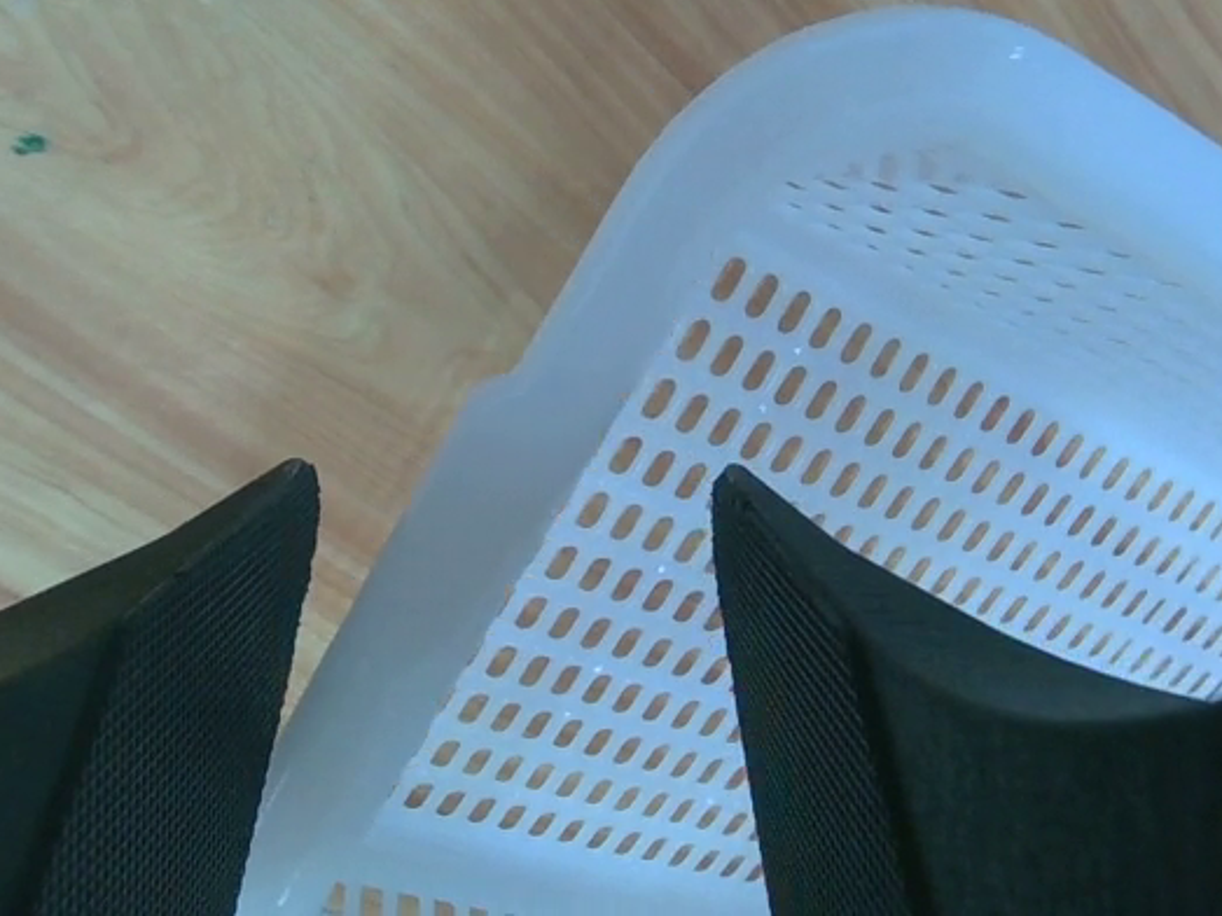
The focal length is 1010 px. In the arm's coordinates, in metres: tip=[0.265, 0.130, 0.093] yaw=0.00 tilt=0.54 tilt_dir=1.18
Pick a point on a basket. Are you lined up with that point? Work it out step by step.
Basket: at (949, 295)
Going straight down, the gripper lands at: (447, 313)
Offset right in the image ≈ 0.096 m
Offset up in the image ≈ 0.009 m
Image right, in the arm's axes = (cos(yaw), sin(yaw)) = (cos(0.00), sin(0.00)) = (1.000, 0.000)
Image up, in the arm's axes = (-sin(yaw), cos(yaw)) = (0.000, 1.000)
Move = offset right × image right + offset up × image up = 0.096 × (1.000, 0.000) + 0.009 × (0.000, 1.000) = (0.096, 0.009) m
New position = tip + move = (0.265, 0.130) + (0.096, 0.009) = (0.361, 0.139) m
Distance to move = √(0.096² + 0.009²) = 0.096 m
Lined up (within 0.02 m)? 0.096 ≥ 0.02, so no
